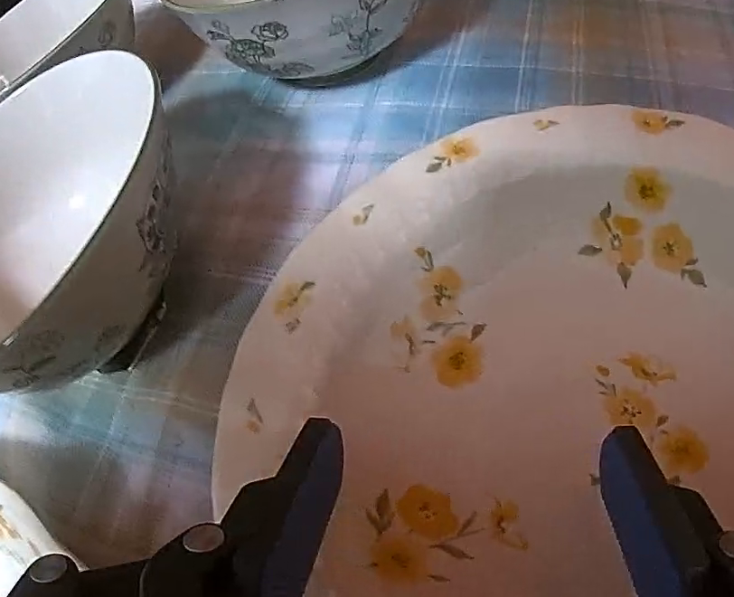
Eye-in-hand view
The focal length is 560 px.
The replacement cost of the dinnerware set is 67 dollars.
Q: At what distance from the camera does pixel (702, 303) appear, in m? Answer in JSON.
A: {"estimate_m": 0.139}
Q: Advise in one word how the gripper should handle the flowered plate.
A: Gently
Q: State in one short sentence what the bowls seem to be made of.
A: The bowls seem to be made of glazed ceramic.
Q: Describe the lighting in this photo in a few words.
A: Dim and uneven, with soft shadows
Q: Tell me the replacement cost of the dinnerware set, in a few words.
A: 67 dollars
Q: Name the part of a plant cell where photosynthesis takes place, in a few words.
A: The chloroplast
